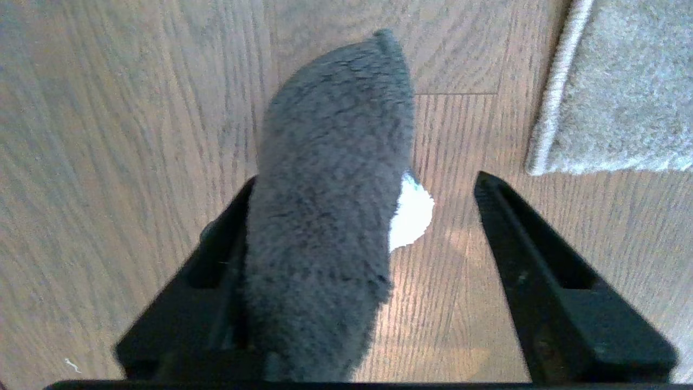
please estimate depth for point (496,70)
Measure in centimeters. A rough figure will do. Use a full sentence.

The estimated depth of point (496,70) from the camera is 19cm.

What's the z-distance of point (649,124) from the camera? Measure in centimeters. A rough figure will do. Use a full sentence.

Measured from the camera, point (649,124) is 21cm away.

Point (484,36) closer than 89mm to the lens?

No.

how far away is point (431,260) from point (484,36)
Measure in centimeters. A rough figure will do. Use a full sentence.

Taking depth into account, point (484,36) and point (431,260) are 15cm apart.

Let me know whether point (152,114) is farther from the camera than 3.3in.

Yes.

